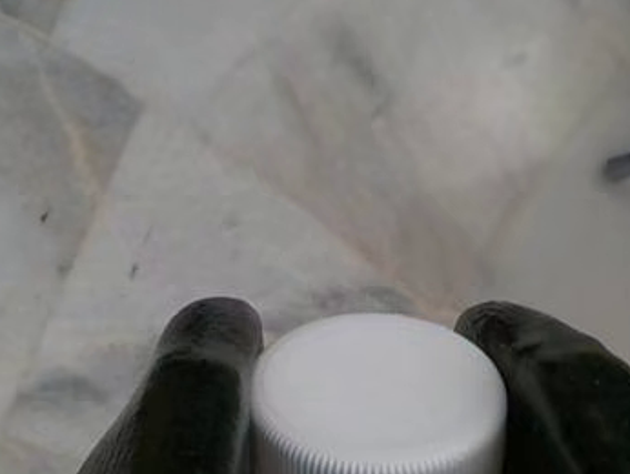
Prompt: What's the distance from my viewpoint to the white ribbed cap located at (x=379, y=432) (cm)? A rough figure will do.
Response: 7cm

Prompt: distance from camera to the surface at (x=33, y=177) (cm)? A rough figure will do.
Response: 74cm

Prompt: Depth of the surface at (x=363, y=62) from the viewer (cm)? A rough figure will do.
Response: 84cm

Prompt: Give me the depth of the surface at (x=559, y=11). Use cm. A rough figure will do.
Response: 90cm

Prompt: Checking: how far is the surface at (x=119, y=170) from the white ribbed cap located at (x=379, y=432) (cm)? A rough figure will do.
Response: 72cm

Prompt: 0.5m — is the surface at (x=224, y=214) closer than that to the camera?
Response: no

